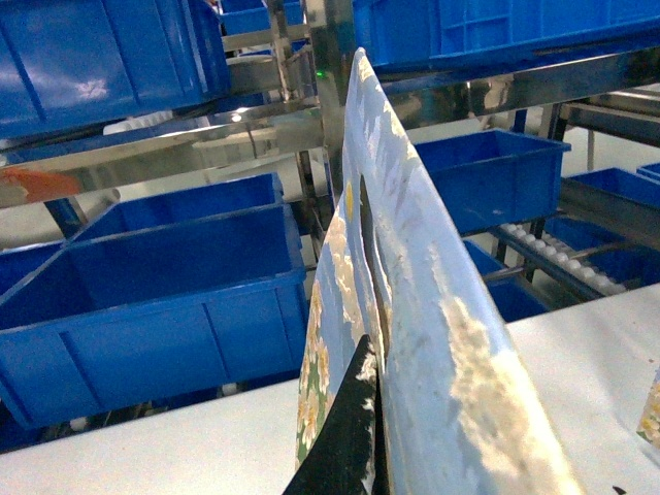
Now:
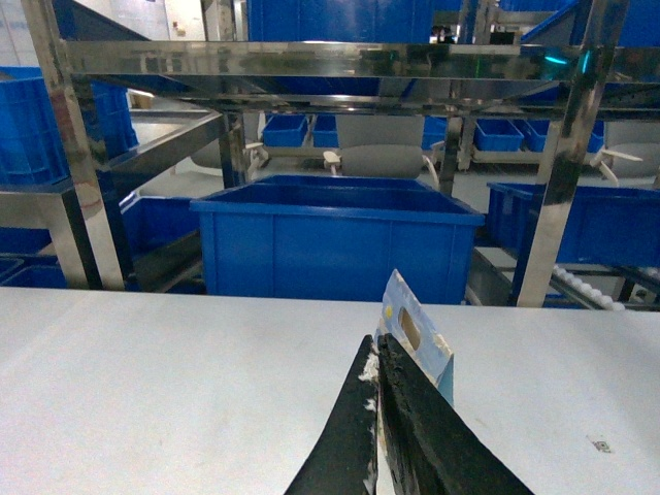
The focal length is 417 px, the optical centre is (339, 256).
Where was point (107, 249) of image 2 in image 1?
out of view
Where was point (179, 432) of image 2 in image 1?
out of view
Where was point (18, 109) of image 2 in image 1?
out of view
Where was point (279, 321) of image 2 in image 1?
[77, 479]
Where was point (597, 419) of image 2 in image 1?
out of view
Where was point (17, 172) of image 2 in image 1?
out of view
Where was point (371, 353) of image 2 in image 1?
on the gripper
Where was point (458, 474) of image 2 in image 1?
on the gripper
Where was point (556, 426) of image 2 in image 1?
out of view
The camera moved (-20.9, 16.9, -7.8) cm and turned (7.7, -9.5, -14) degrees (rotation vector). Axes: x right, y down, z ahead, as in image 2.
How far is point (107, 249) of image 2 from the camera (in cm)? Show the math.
In image 1: out of view, so can't triangulate
Depth ≈ 63.0 cm
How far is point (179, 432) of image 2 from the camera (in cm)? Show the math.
In image 1: out of view, so can't triangulate
Depth ≈ 41.3 cm
